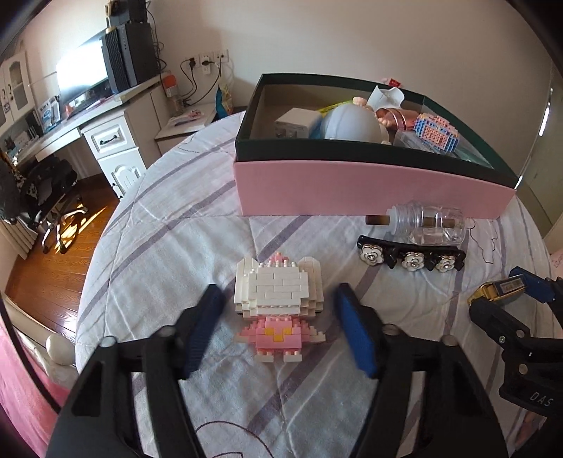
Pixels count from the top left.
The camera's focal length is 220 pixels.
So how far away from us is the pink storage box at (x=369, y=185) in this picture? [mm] Around 130 mm
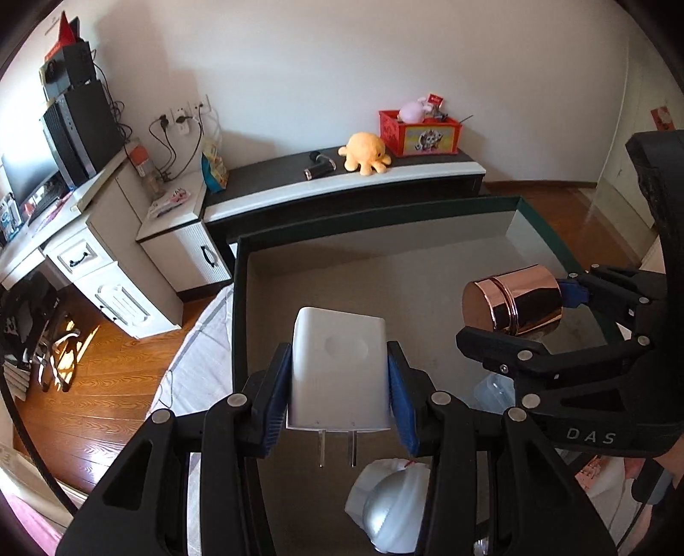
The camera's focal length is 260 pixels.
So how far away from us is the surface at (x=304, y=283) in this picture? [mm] Around 227 mm
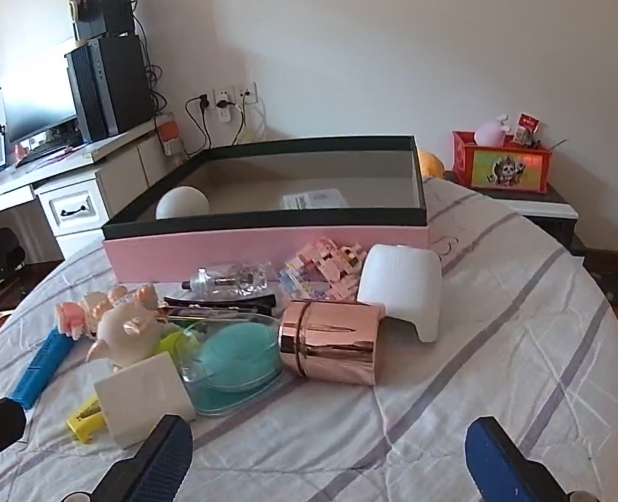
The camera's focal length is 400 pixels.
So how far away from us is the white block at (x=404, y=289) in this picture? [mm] Around 224 mm
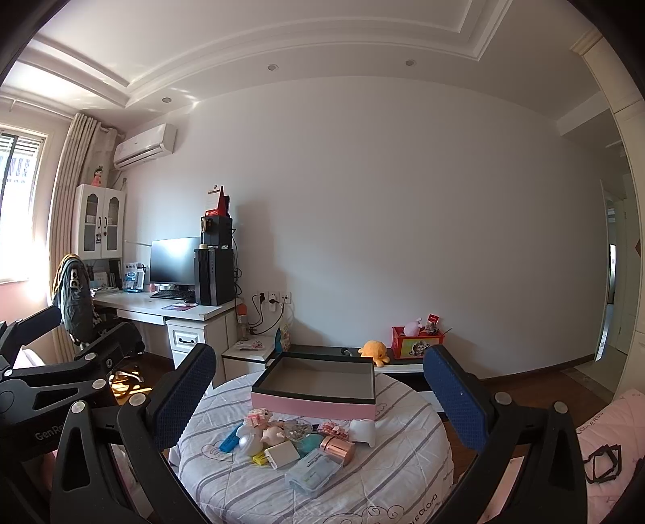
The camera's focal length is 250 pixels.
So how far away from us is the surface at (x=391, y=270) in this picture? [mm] Around 1669 mm
